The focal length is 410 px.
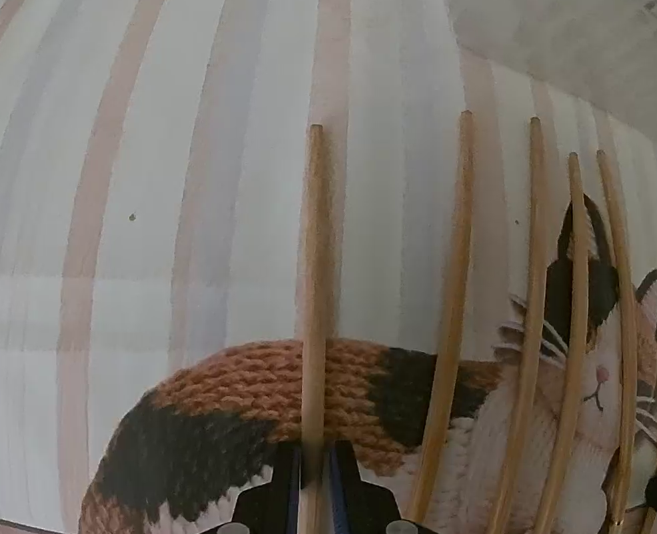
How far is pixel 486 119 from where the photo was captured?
6.12 inches

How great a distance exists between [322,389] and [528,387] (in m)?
0.078

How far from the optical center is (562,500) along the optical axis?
13.3 cm

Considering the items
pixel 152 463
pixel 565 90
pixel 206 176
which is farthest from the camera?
pixel 565 90

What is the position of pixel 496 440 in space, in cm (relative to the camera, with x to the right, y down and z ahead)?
(6.2, 6.0, 13.1)

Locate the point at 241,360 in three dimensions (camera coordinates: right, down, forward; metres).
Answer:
(-0.026, 0.028, 0.119)

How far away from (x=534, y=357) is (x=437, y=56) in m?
0.129

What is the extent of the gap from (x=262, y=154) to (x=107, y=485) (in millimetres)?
120

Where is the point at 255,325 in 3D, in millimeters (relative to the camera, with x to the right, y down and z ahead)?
(-22, 18, 122)

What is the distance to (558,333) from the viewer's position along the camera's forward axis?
144 millimetres

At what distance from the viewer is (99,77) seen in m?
0.128

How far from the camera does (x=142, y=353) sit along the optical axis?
11.4 cm

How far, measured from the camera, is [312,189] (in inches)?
5.27

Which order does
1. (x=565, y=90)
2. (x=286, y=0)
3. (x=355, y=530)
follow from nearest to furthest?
(x=355, y=530) → (x=286, y=0) → (x=565, y=90)

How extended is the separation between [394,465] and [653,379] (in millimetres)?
149

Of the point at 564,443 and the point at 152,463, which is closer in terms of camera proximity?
the point at 152,463

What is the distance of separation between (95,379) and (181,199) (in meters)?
0.064

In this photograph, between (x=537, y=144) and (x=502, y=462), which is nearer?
(x=502, y=462)

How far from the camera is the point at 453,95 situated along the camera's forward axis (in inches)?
6.07

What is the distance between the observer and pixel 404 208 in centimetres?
13.9

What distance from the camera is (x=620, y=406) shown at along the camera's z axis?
0.147 m

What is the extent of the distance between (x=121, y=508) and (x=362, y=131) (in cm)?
15.2

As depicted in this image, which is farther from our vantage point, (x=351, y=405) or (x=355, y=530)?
(x=351, y=405)
